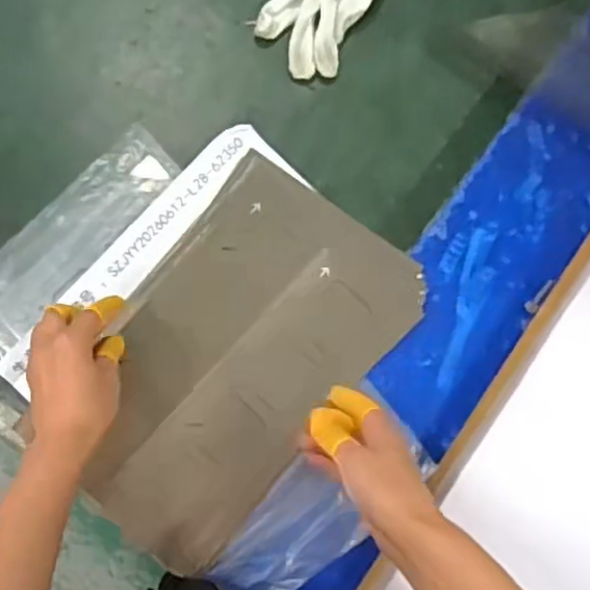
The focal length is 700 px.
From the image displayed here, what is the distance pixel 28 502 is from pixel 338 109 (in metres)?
0.418

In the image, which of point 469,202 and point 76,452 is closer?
point 76,452

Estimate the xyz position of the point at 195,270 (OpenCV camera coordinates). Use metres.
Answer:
(-0.084, -0.019, 0.584)

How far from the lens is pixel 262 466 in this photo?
573 mm

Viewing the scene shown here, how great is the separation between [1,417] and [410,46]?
462 mm

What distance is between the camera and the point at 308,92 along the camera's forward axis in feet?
2.077

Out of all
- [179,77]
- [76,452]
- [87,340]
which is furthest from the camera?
[179,77]

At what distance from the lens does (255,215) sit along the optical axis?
599mm

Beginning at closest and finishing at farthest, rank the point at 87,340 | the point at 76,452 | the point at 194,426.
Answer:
the point at 76,452, the point at 87,340, the point at 194,426

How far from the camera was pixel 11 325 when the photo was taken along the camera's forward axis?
56.8cm

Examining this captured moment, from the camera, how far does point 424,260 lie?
62.1cm

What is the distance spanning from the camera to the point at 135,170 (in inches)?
23.75

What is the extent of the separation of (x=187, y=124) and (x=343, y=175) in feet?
0.456

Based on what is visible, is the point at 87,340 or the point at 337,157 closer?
the point at 87,340

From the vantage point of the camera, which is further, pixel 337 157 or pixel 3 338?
pixel 337 157

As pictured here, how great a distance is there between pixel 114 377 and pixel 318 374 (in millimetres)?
175

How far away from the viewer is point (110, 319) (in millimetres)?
551

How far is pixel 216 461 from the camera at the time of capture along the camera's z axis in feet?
1.853

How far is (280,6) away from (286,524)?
0.429 meters

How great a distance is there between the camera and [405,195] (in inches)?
24.78

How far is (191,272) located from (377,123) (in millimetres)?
201

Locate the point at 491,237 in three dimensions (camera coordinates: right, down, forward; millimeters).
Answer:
(157, -42, 630)

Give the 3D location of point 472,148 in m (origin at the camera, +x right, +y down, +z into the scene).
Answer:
(0.142, -0.116, 0.644)
